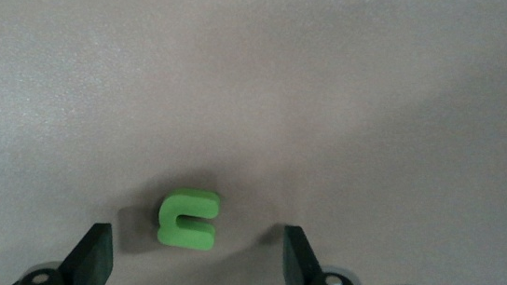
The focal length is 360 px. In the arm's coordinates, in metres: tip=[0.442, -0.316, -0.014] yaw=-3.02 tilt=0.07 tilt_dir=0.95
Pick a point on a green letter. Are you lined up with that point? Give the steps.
Green letter: pixel (187, 220)
Where the gripper would land: (197, 248)
Offset right in the picture ≈ -0.003 m
Offset up in the picture ≈ 0.017 m
Picture right, in the arm's axes = (cos(yaw), sin(yaw)) = (cos(-3.02), sin(-3.02)) = (-0.993, -0.121)
Picture up, in the arm's axes = (-sin(yaw), cos(yaw)) = (0.121, -0.993)
Move = offset right × picture right + offset up × picture up = -0.003 × (-0.993, -0.121) + 0.017 × (0.121, -0.993) = (0.005, -0.017) m
Target = tip + move = (0.442, -0.316) + (0.005, -0.017) = (0.447, -0.333) m
Distance to move = √(0.005² + (-0.017)²) = 0.018 m
Lined up (within 0.02 m)? 0.018 < 0.02, so yes
